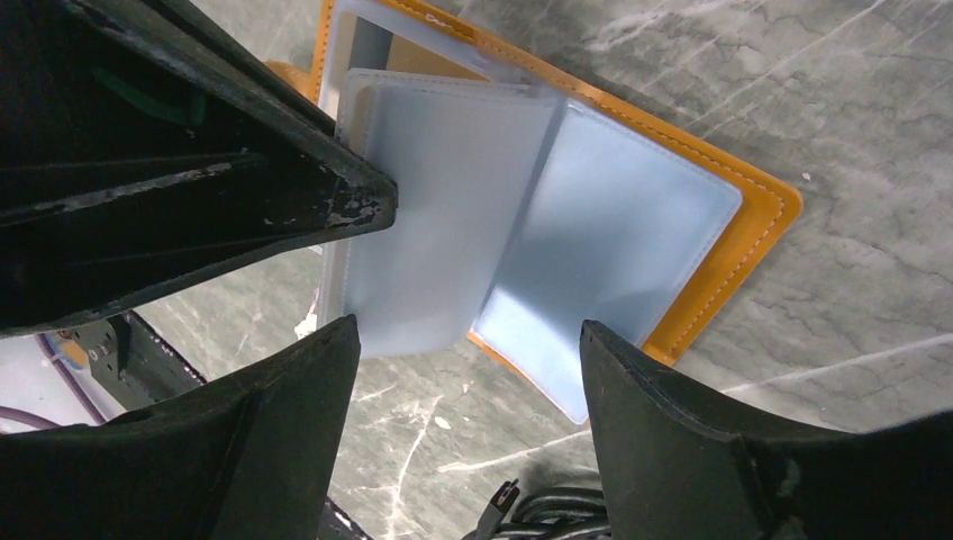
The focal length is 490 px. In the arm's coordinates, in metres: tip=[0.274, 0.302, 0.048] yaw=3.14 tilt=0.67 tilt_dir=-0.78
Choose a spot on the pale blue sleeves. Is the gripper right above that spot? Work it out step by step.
Pale blue sleeves: at (450, 203)
Where the gripper would land: (504, 297)
Error right in the image ≈ -0.005 m
Error up in the image ≈ 0.039 m
Image right, in the arm's axes = (cos(yaw), sin(yaw)) = (cos(3.14), sin(3.14)) = (-1.000, 0.002)
Image up, in the arm's axes = (-sin(yaw), cos(yaw)) = (-0.002, -1.000)
Move = error right * image right + error up * image up = -0.005 * (-1.000, 0.002) + 0.039 * (-0.002, -1.000) = (0.005, -0.039) m
Goal = tip + move = (0.274, 0.302) + (0.005, -0.039) = (0.279, 0.263) m
Distance to move = sqrt(0.005^2 + (-0.039)^2) = 0.039 m
Lined up (within 0.02 m)? 0.039 >= 0.02, so no
